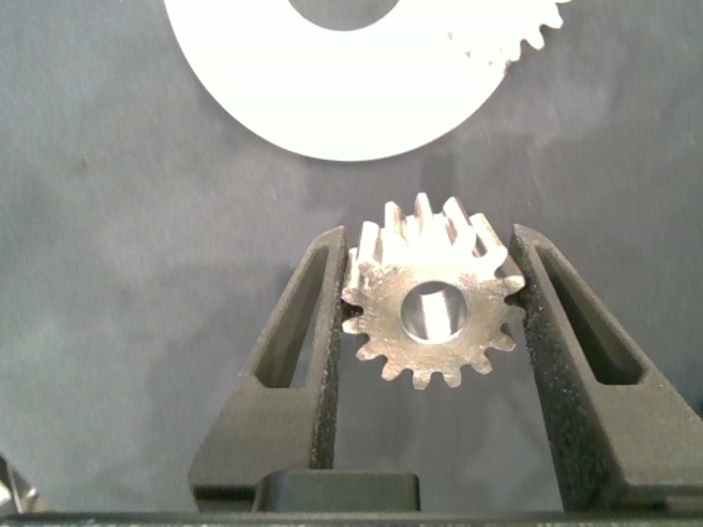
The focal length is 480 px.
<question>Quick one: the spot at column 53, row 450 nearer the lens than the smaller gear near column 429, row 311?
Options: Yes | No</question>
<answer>No</answer>
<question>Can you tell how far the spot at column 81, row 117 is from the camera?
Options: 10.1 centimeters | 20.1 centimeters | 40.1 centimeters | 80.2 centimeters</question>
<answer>20.1 centimeters</answer>
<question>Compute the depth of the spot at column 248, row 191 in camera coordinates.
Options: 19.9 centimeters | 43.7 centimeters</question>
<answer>19.9 centimeters</answer>
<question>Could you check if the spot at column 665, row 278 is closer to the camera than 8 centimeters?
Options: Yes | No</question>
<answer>No</answer>
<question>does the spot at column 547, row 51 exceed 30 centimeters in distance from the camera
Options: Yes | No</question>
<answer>No</answer>
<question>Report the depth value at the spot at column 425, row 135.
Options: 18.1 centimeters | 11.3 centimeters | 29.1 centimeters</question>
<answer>18.1 centimeters</answer>
